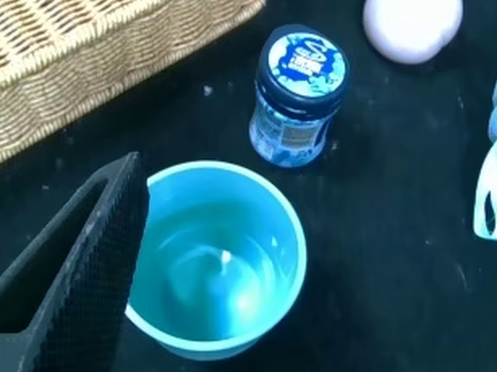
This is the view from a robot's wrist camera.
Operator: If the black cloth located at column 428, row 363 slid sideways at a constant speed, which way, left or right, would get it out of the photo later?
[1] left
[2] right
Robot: [1] left
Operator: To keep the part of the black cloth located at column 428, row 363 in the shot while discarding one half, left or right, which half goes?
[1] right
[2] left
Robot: [2] left
